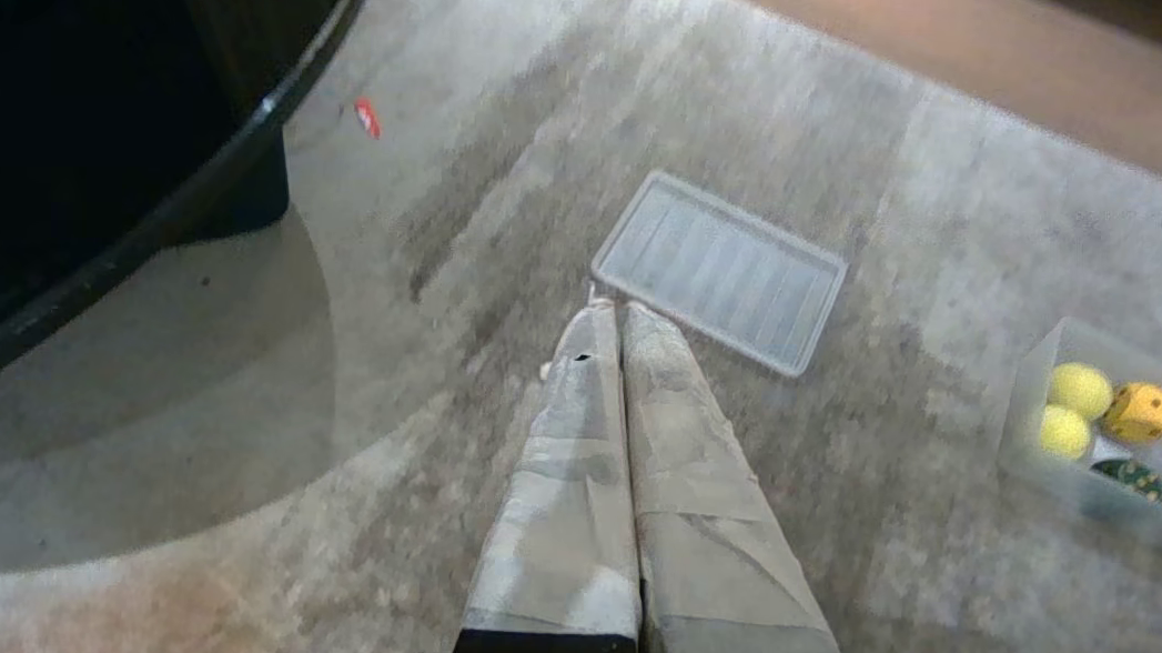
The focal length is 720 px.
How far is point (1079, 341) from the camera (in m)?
0.785
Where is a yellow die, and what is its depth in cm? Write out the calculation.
Location: (1142, 415)
Edges: (1125, 441), (1160, 387)
Size in pixels = √((1160 − 1125)² + (441 − 387)²) = 64 px
Actual size ≈ 6.7 cm
Depth = focal length × actual size / size in pixels = 720 × 6.7 / 64 = 75.4 cm
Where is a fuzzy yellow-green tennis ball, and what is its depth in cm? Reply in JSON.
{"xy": [1078, 390], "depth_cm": 76.4}
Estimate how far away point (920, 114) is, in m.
1.017
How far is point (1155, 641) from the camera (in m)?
0.707
